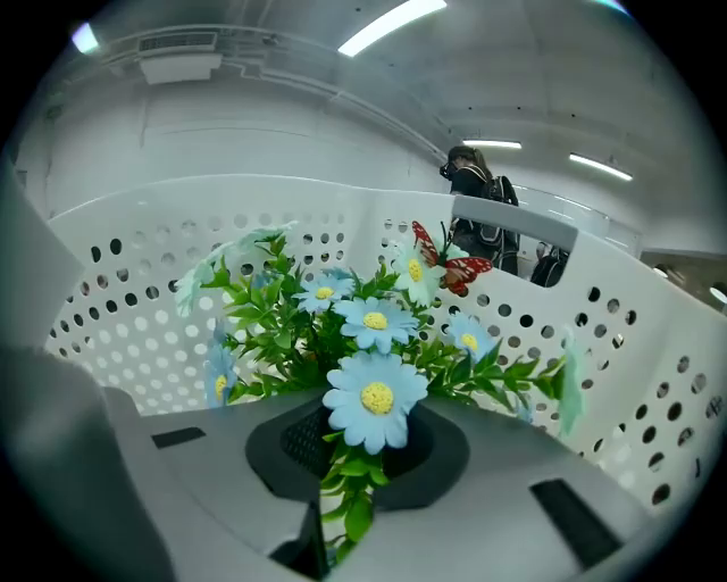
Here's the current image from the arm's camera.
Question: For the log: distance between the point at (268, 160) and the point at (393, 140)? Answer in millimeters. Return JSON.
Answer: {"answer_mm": 2609}

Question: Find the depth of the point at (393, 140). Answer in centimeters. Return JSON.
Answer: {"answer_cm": 291.0}

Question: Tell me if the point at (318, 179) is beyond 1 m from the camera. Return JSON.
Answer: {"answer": true}

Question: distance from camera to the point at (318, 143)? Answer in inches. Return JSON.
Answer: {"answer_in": 88.0}

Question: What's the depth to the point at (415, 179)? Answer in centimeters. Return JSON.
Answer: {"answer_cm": 373.6}

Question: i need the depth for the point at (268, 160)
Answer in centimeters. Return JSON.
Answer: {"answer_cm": 196.7}

